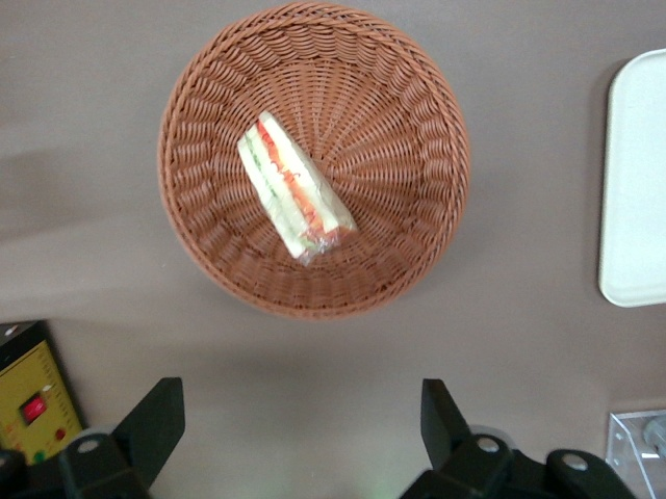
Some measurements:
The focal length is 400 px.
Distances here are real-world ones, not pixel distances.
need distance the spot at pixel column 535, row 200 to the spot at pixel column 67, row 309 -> approximately 0.564 meters
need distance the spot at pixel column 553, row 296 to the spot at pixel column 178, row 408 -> approximately 0.445 meters
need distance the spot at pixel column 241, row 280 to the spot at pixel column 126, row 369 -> approximately 0.233 meters
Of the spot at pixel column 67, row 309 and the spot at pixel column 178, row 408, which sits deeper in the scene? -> the spot at pixel column 67, row 309
